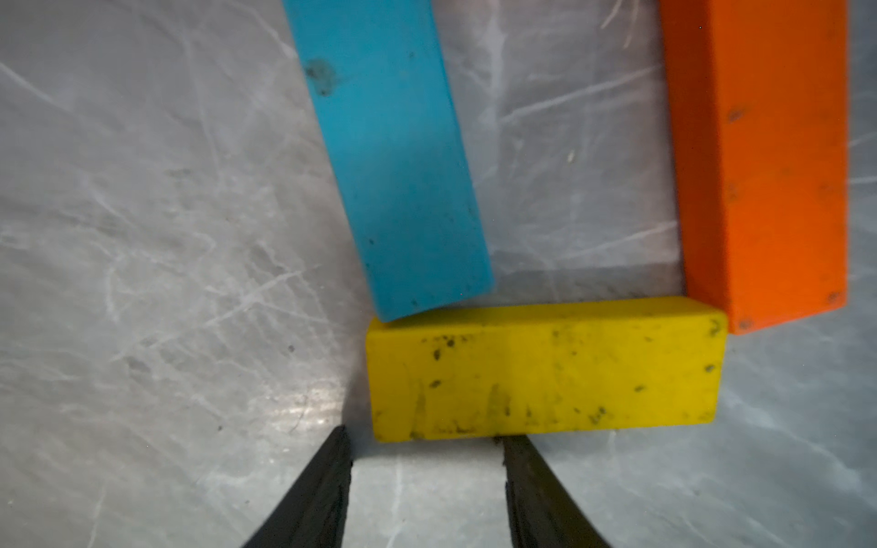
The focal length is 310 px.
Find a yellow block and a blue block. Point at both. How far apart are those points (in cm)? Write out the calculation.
Yellow block: pixel (546, 371), depth ≈ 7.8 cm
Blue block: pixel (393, 156), depth ≈ 6.8 cm
Gap across the image ≈ 6.0 cm
Depth gap = 7.8 − 6.8 = 1.0 cm
Total distance = √(gap across the image² + depth gap²) = √(6.0² + 1.0²) = 6.1 cm
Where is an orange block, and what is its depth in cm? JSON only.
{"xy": [759, 156], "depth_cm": 7.1}
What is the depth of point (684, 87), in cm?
7.4
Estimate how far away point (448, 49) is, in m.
0.08
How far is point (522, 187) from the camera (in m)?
0.08
